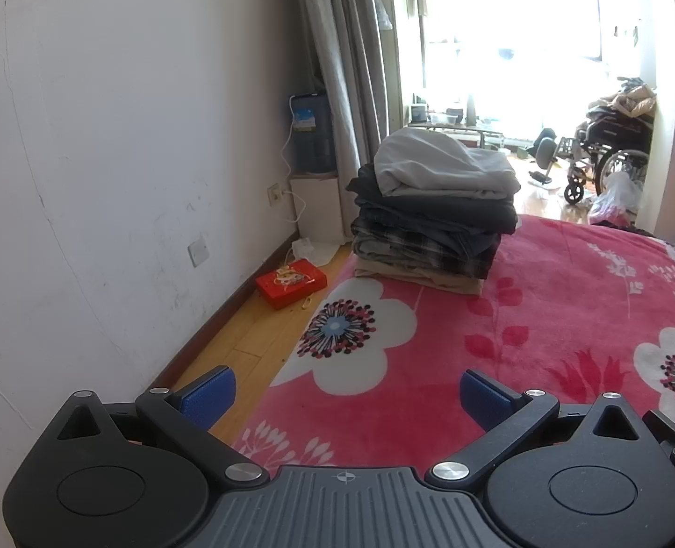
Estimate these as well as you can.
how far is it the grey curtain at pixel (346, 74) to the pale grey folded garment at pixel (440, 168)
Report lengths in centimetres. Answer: around 108.0 centimetres
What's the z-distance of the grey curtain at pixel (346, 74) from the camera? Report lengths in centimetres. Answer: around 135.6 centimetres
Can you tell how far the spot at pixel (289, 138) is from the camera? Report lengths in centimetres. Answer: around 149.0 centimetres
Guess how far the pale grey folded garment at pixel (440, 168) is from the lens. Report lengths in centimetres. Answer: around 53.7 centimetres
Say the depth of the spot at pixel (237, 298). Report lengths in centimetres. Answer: around 134.6 centimetres
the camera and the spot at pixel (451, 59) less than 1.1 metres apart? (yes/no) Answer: no
